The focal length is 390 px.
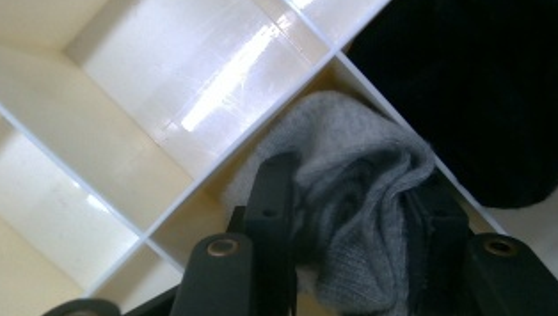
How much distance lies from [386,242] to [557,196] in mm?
90

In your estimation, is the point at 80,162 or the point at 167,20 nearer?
the point at 80,162

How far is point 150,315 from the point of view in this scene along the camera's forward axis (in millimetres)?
65

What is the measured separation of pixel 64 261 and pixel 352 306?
0.353ft

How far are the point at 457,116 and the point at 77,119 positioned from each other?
0.303 feet

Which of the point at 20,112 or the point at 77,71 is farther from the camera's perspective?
the point at 77,71

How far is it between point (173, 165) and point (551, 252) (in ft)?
0.445

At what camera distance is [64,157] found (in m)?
0.085

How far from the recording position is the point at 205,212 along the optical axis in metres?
0.104

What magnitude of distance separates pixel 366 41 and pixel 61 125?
75mm

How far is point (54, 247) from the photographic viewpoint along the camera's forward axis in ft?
0.452

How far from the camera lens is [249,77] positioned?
0.412ft

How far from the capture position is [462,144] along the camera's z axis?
7.8cm

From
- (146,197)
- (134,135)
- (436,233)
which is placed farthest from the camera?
(134,135)

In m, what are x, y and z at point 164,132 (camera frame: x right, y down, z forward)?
(-0.038, -0.008, 0.130)

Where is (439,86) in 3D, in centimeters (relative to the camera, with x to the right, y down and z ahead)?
(3.4, -1.5, 8.0)

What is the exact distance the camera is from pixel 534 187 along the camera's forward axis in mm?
70

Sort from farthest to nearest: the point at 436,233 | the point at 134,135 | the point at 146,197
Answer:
the point at 134,135, the point at 146,197, the point at 436,233

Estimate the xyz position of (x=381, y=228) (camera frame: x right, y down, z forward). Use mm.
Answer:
(21, 14, 78)

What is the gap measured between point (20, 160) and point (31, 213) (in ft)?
0.061

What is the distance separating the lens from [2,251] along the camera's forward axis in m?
0.129

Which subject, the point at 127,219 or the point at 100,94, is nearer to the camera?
the point at 127,219

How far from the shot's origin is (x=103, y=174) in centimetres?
9.2
